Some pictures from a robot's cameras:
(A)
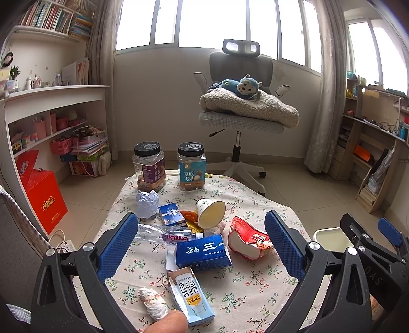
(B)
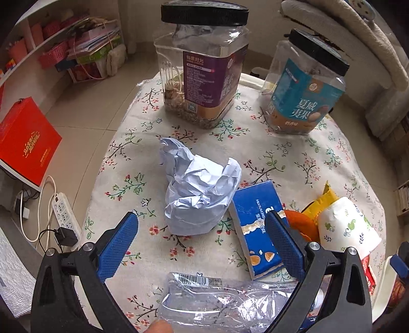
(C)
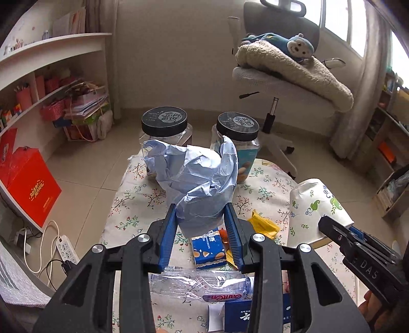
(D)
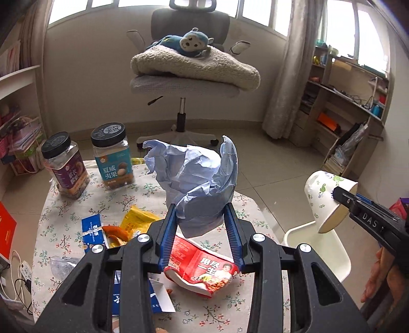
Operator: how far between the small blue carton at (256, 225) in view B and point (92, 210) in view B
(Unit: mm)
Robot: Close to 193 mm.
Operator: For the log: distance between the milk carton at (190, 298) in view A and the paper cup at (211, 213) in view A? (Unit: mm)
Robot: ~212 mm
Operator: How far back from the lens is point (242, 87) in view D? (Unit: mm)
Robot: 602 mm, roughly.
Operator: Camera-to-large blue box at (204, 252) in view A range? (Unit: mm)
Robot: Around 283 mm.
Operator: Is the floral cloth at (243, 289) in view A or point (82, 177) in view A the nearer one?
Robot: It's the floral cloth at (243, 289) in view A.
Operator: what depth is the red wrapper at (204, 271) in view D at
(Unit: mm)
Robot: Close to 229 mm.
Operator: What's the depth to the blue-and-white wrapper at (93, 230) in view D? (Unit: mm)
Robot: Approximately 265 mm.
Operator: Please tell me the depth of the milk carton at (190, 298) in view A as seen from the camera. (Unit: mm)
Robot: Maybe 213 mm.
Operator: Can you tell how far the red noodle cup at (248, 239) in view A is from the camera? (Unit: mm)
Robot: Its depth is about 336 mm.
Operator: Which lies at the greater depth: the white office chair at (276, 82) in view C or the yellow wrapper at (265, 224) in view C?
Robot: The white office chair is the farther one.
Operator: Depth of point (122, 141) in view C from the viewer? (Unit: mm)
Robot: Estimated at 942 mm.
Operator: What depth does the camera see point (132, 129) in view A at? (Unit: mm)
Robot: 1338 mm, roughly.
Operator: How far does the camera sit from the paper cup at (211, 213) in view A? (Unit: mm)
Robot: Looks like 379 mm.
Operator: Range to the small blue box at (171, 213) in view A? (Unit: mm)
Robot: Its depth is about 437 mm.
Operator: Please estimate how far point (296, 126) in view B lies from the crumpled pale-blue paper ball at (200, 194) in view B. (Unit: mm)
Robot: I'd say 197 mm.
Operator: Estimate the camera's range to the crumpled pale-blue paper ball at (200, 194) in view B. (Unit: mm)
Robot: Its depth is about 114 mm.
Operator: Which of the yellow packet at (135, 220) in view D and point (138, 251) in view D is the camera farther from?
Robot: The yellow packet at (135, 220) in view D is the more distant one.
